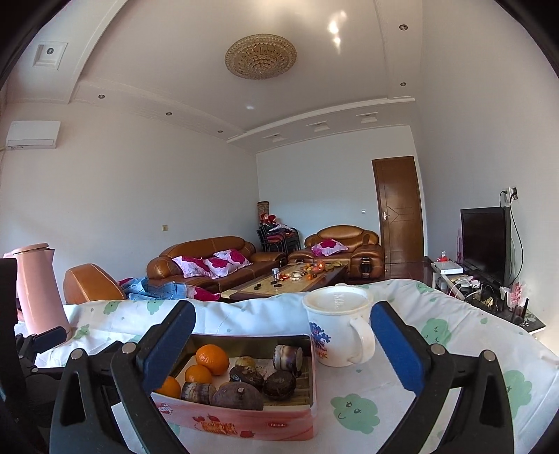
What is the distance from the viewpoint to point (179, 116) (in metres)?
2.688

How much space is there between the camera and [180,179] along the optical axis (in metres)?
3.026

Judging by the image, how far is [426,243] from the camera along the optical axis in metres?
3.539

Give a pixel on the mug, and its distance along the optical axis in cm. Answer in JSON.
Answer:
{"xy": [337, 330], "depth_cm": 24.3}

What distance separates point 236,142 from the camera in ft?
13.505

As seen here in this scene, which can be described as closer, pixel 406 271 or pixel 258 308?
pixel 258 308

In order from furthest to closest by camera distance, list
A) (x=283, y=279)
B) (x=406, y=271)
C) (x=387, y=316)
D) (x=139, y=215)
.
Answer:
1. (x=406, y=271)
2. (x=139, y=215)
3. (x=283, y=279)
4. (x=387, y=316)

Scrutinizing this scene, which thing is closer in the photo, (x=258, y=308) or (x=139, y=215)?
(x=258, y=308)

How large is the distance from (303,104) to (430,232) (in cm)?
319.4

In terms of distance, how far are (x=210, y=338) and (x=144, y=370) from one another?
260 mm

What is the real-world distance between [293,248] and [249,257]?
3.551 ft

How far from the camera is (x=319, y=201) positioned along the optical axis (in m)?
4.366

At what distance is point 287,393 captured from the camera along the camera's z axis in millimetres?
198

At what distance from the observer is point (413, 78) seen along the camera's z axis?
1929 millimetres

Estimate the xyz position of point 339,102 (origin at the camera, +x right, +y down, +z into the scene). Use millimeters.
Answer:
(948, -2274, 2914)

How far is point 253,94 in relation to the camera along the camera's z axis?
2.564m

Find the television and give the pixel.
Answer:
[484, 243]

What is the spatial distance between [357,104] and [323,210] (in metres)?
2.226

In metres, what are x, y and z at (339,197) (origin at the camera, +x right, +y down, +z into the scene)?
(1.160, -0.867, 4.193)
